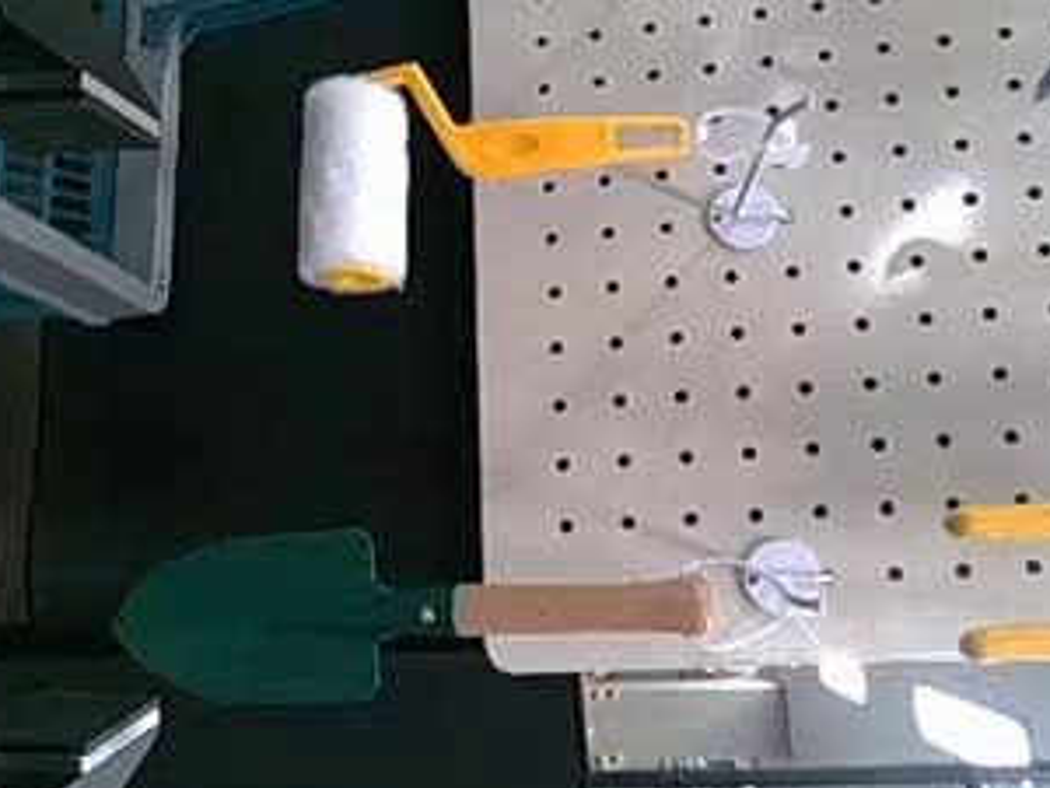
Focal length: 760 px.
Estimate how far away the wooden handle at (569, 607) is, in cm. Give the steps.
True size ≈ 8.6 cm
Opposite edges: (456, 607), (708, 607)
Size in pixels = 708 − 456 = 252 px
Distance = focal length × true size / size in pixels = 760 × 8.6 / 252 = 25.9 cm
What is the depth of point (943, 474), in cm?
33.8
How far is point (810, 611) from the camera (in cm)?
33.3
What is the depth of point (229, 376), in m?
0.415
